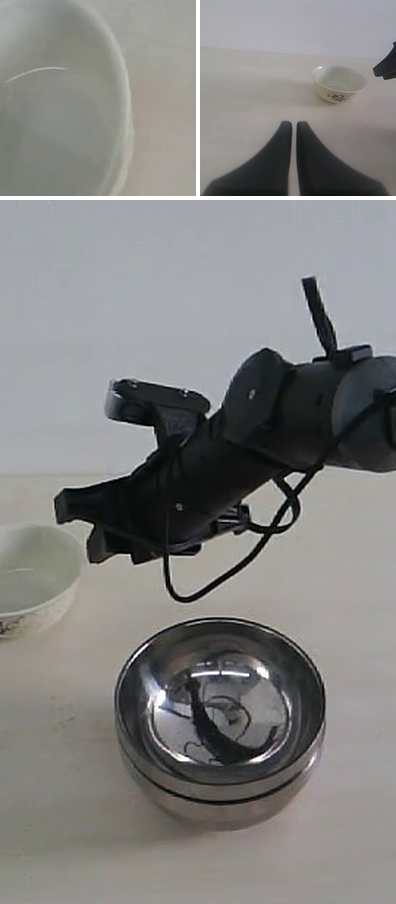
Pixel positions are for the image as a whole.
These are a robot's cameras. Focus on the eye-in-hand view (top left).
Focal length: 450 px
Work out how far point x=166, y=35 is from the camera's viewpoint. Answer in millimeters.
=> 211 millimeters
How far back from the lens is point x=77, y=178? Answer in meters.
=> 0.210 meters
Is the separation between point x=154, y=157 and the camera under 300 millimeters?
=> yes
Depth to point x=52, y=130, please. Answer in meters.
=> 0.225 meters
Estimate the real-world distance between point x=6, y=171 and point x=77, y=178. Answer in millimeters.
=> 42 millimeters
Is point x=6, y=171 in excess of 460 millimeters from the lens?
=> no
